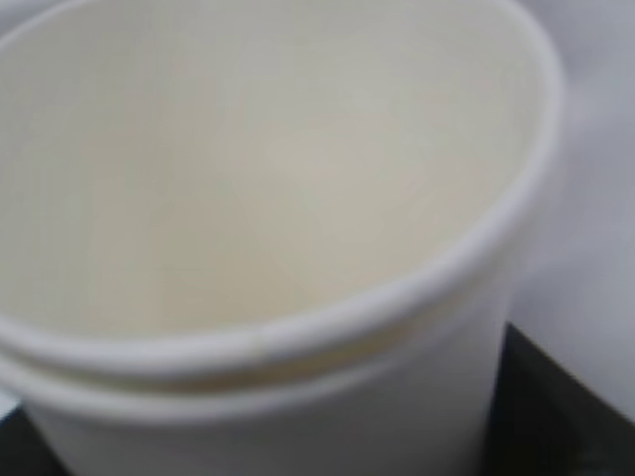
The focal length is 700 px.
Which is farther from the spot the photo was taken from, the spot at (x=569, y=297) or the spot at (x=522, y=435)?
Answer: spot at (x=569, y=297)
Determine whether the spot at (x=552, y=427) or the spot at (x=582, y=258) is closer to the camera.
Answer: spot at (x=552, y=427)
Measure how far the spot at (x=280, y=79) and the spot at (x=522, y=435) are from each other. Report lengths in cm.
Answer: 6.4
